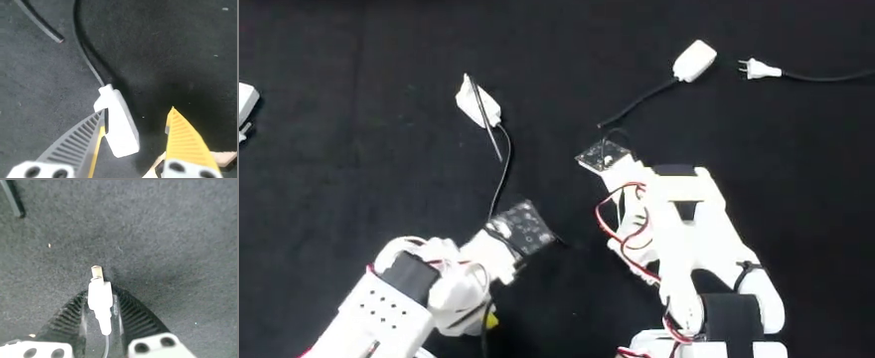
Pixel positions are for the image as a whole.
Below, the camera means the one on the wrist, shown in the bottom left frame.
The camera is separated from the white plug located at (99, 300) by 11.7 cm.
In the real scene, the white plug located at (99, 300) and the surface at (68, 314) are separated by 2.4 cm, point to point.
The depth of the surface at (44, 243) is 12.2 cm.
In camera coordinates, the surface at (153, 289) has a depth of 14.3 cm.
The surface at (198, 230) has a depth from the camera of 11.4 cm.
